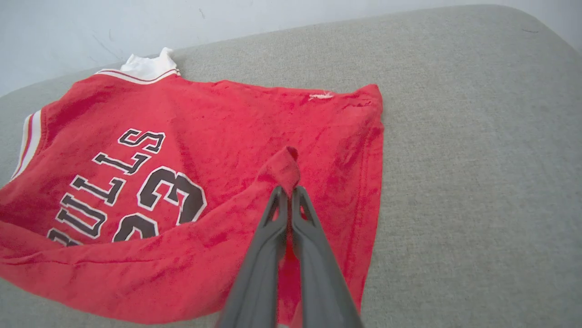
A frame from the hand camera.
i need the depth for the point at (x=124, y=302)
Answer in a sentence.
The point at (x=124, y=302) appears at a camera distance of 15.0 centimeters.
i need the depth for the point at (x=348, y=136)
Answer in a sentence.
The point at (x=348, y=136) appears at a camera distance of 19.7 centimeters.
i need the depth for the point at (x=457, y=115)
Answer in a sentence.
The point at (x=457, y=115) appears at a camera distance of 21.6 centimeters.
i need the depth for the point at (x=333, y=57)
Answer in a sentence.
The point at (x=333, y=57) appears at a camera distance of 29.1 centimeters.
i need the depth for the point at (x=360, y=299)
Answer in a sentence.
The point at (x=360, y=299) appears at a camera distance of 15.5 centimeters.
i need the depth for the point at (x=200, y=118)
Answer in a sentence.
The point at (x=200, y=118) appears at a camera distance of 25.2 centimeters.
